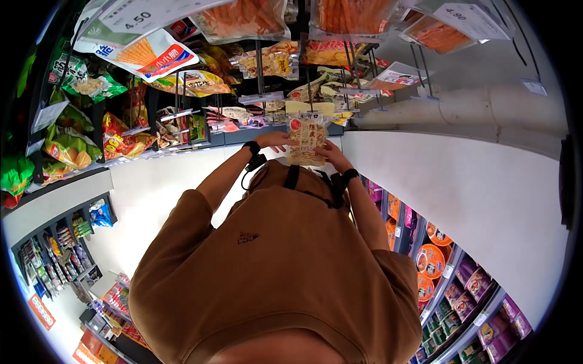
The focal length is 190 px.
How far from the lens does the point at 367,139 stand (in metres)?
0.90

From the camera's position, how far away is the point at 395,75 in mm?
366

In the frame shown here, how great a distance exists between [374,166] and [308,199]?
58.9 cm

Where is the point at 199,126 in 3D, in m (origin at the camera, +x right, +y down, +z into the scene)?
(-0.501, -0.315, 0.954)

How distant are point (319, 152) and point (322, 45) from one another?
385 millimetres

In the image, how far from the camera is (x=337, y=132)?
128.3cm

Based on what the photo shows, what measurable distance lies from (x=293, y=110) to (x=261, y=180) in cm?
29.4

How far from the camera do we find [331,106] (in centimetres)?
62.2

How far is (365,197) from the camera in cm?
50.0

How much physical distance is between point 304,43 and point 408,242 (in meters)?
1.11

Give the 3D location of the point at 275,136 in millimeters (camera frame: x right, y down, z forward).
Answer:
(-42, -146, 595)

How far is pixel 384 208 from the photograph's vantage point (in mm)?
1128

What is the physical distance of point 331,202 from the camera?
1.705ft

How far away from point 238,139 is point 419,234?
4.265ft

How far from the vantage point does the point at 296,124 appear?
66.8 cm

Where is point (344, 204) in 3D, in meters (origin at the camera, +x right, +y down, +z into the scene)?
(0.170, 0.069, 0.550)

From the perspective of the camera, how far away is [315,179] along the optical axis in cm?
56.2
